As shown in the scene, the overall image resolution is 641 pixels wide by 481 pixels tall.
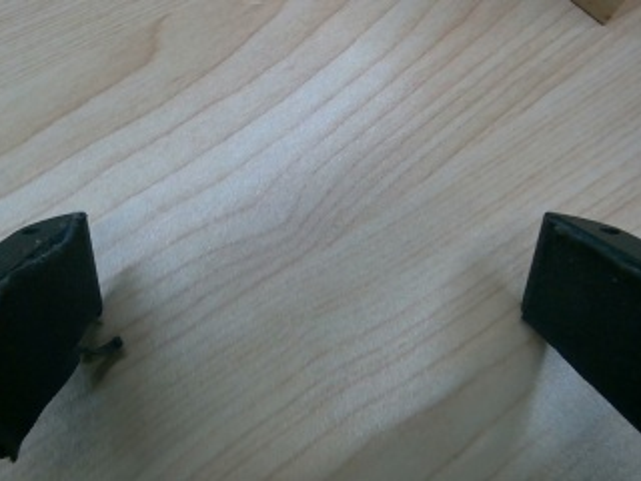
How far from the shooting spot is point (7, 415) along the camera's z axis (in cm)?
5.7

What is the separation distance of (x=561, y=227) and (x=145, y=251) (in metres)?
0.08

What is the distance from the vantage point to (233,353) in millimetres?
89

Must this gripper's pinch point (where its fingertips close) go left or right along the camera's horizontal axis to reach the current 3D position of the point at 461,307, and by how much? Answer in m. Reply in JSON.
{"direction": "right", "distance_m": 0.031}

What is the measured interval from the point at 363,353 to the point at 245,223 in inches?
1.54

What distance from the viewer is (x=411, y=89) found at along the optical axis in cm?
12.0

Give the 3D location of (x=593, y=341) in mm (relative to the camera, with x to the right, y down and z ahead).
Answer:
(44, 16, 75)

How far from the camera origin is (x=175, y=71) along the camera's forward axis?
0.12 m

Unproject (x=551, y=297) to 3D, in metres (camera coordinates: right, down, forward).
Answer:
(0.041, 0.010, 0.082)

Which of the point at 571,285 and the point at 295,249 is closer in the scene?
the point at 571,285

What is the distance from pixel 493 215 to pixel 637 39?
0.258 feet

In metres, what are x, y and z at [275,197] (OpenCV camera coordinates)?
(-0.011, -0.010, 0.104)

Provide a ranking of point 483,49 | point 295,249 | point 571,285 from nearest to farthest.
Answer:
point 571,285, point 295,249, point 483,49

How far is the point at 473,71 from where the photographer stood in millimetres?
125

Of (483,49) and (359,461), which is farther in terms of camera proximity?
(483,49)

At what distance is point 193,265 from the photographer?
95 mm

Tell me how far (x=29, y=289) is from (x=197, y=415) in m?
0.04

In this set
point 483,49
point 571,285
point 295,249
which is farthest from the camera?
point 483,49

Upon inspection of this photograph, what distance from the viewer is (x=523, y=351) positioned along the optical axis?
0.10m

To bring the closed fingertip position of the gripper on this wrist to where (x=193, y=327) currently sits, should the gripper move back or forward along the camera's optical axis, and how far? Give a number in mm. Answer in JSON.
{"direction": "back", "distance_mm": 23}

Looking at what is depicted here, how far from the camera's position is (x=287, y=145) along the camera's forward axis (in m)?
0.11

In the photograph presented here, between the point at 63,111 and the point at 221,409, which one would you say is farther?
the point at 63,111

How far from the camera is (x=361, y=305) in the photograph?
0.10 metres

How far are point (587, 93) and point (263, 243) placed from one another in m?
0.10

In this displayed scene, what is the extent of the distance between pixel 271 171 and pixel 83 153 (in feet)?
0.16

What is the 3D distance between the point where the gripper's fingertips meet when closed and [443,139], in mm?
46

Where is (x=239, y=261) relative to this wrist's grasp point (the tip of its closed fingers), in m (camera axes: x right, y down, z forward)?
(-0.018, -0.002, -0.016)
